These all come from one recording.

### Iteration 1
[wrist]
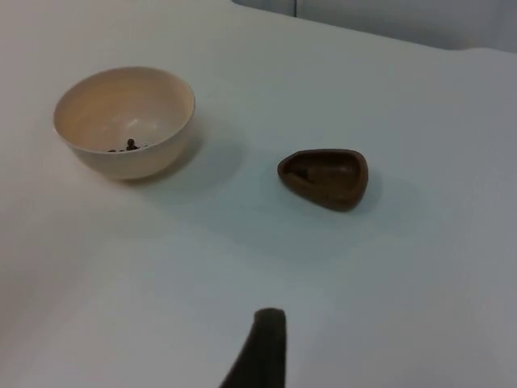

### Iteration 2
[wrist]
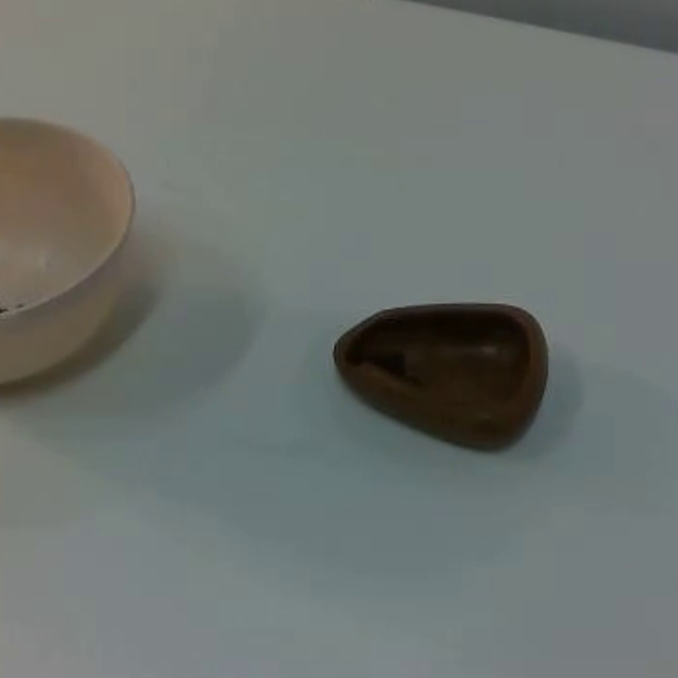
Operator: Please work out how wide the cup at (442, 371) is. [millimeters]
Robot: around 89 mm
